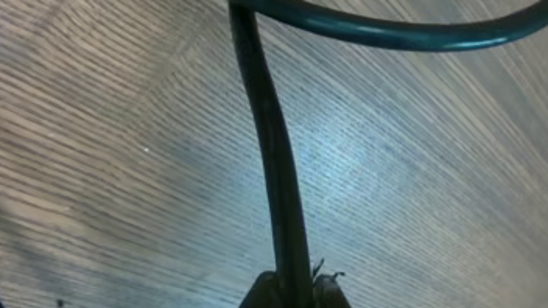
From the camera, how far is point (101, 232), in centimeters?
18.7 centimeters

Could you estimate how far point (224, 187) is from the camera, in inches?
7.9 inches

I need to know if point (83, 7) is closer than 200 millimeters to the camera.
yes

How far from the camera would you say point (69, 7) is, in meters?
0.148 meters

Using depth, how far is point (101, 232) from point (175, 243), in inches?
1.1 inches

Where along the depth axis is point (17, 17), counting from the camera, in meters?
0.144 meters

